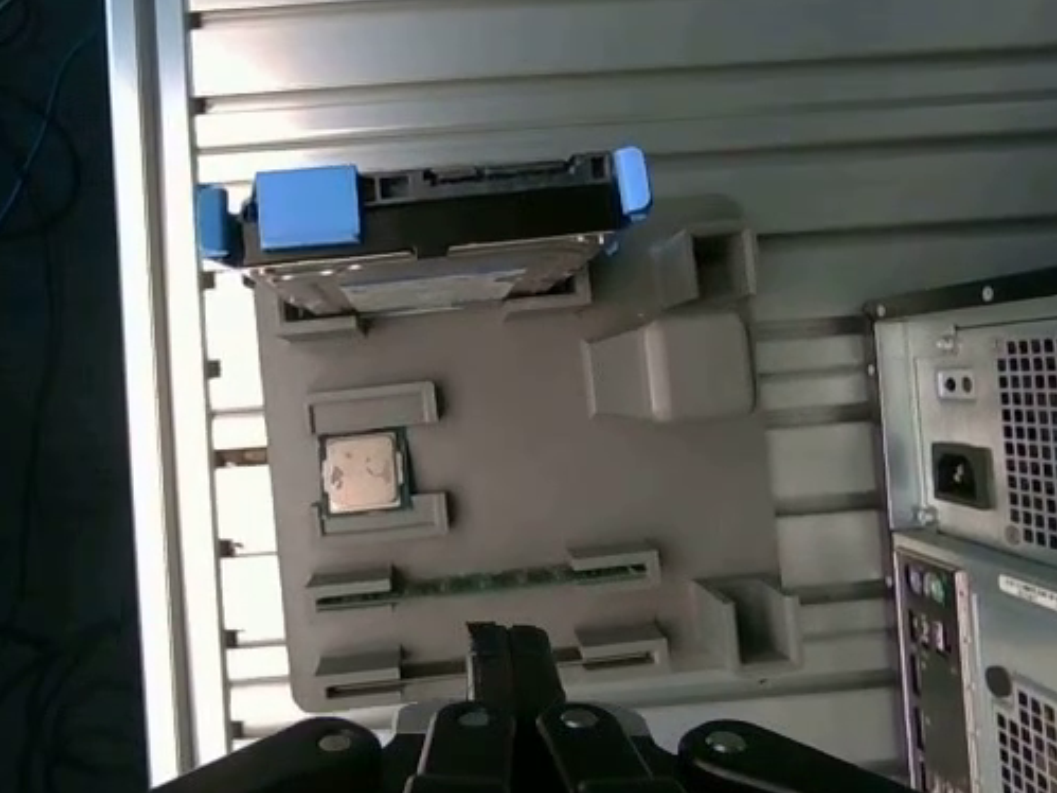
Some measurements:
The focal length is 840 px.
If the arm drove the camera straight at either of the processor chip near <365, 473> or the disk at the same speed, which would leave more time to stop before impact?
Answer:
The processor chip.
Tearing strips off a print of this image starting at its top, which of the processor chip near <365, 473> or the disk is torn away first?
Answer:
The disk.
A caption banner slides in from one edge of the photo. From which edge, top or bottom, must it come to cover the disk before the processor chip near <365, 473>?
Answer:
Top.
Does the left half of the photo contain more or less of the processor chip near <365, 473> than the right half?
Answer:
More.
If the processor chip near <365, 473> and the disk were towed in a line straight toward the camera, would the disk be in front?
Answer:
Yes.
